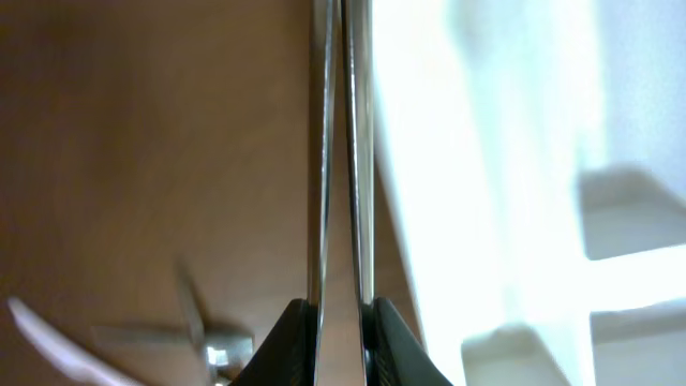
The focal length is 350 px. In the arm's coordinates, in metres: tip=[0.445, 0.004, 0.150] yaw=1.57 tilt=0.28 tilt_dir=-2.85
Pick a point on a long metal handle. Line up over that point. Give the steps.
Long metal handle: at (319, 193)
Spot straight below the gripper: (361, 201)
Gap right in the picture ≈ -0.030 m
Gap up in the picture ≈ 0.005 m
Picture right, in the arm's axes = (cos(yaw), sin(yaw)) = (cos(1.57), sin(1.57)) = (0.001, 1.000)
Picture up, in the arm's axes = (-sin(yaw), cos(yaw)) = (-1.000, 0.001)
Move = gap right × picture right + gap up × picture up = -0.030 × (0.001, 1.000) + 0.005 × (-1.000, 0.001) = (-0.005, -0.030) m
Goal = tip + move = (0.445, 0.004) + (-0.005, -0.030) = (0.440, -0.026) m
Distance to move = √((-0.005)² + (-0.030)²) = 0.030 m
Already lined up (within 0.02 m)? 0.030 ≥ 0.02, so no
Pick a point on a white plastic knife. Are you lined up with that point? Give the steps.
White plastic knife: at (75, 362)
Spot straight below the gripper: (361, 201)
Gap right in the picture ≈ -0.240 m
Gap up in the picture ≈ -0.146 m
Picture right, in the arm's axes = (cos(yaw), sin(yaw)) = (cos(1.57), sin(1.57)) = (0.001, 1.000)
Picture up, in the arm's axes = (-sin(yaw), cos(yaw)) = (-1.000, 0.001)
Move = gap right × picture right + gap up × picture up = -0.240 × (0.001, 1.000) + (-0.146) × (-1.000, 0.001) = (0.146, -0.240) m
Goal = tip + move = (0.445, 0.004) + (0.146, -0.240) = (0.591, -0.236) m
Distance to move = √(0.146² + (-0.240)²) = 0.281 m
Lined up (within 0.02 m)? 0.281 ≥ 0.02, so no
